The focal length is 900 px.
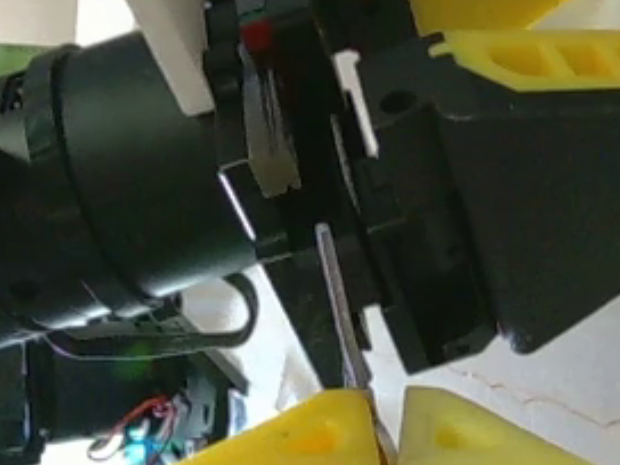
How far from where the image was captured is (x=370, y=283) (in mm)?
158

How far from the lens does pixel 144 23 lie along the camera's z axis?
0.502 ft

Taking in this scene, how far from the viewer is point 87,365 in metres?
0.487

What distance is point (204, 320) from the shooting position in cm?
47.9

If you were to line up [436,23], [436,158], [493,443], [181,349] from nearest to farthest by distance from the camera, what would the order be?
[493,443]
[436,158]
[436,23]
[181,349]

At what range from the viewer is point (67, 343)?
0.484 metres

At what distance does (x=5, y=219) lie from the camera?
17.5 centimetres

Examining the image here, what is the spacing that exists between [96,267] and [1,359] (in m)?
0.308

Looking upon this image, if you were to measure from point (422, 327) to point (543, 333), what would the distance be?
0.022 meters

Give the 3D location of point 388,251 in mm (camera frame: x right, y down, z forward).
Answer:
(14, 3, 154)

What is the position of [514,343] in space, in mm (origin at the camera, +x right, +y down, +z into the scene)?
(38, 20, 166)

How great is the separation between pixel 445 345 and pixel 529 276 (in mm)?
25

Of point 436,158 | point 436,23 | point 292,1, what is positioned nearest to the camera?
point 436,158

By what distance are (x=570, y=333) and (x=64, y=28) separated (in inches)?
24.32

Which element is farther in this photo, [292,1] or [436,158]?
[292,1]

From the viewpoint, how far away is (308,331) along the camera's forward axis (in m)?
0.165

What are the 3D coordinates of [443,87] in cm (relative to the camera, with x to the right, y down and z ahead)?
(2.1, -2.3, 13.8)

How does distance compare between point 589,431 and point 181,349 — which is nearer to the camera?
point 589,431

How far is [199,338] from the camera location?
18.25 inches

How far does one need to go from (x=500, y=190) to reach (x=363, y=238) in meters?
0.026

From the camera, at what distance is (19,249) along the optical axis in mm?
177

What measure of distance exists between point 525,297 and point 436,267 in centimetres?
1.6

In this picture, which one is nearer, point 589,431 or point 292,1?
point 292,1
